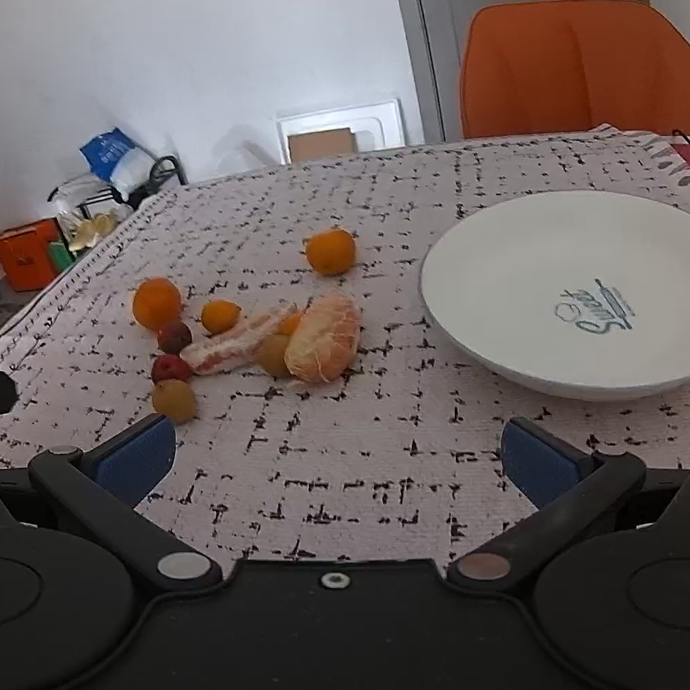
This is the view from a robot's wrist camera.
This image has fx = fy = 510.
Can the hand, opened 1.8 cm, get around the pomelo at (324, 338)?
No.

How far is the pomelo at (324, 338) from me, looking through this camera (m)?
0.292 m or so.

